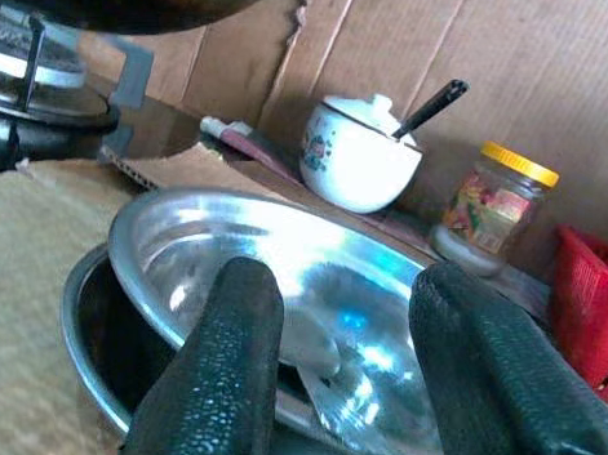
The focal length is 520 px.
Prompt: Which one is more in the foreground, the surface at 238,268 or the surface at 240,138?
Response: the surface at 238,268

Prompt: What's the range from the camera to the surface at 297,71?
Response: 60.9 centimeters

Prompt: Tell me the distance between the camera and the surface at 87,268.
Response: 16.2 centimeters

